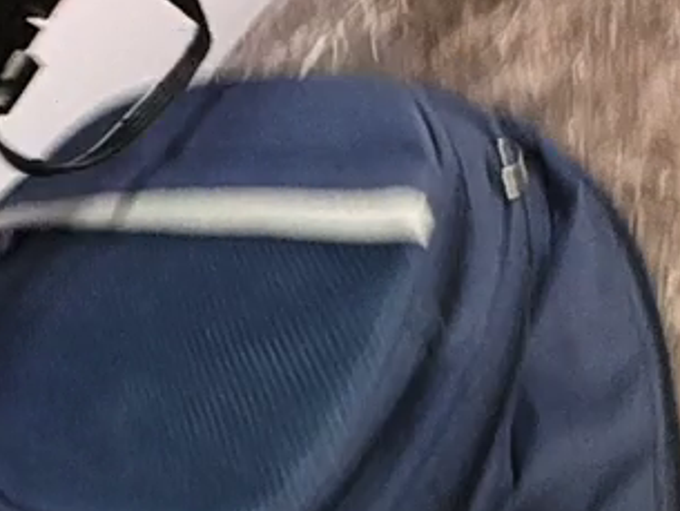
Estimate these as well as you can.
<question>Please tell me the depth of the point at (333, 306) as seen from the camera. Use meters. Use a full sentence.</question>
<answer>Measured from the camera, the point at (333, 306) is 0.18 m away.</answer>
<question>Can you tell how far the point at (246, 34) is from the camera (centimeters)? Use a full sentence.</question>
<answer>The point at (246, 34) appears at a camera distance of 76 cm.</answer>
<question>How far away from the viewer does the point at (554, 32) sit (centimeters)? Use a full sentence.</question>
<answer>Along the camera's viewing axis, the point at (554, 32) is 46 cm out.</answer>
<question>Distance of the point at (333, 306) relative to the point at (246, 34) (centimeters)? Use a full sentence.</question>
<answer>The point at (333, 306) lies at a distance from the point at (246, 34) of about 63 cm.</answer>
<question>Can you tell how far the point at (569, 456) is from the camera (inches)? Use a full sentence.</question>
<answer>The point at (569, 456) has a depth from the camera of 8 in.</answer>
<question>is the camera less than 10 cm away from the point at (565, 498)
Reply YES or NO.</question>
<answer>NO.</answer>
